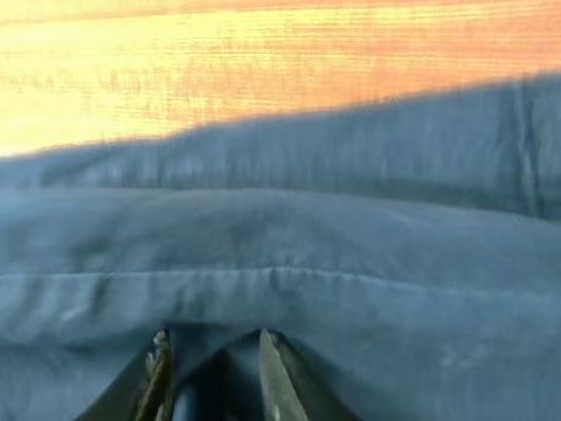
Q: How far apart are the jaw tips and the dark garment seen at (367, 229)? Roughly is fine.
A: around 0.06 m
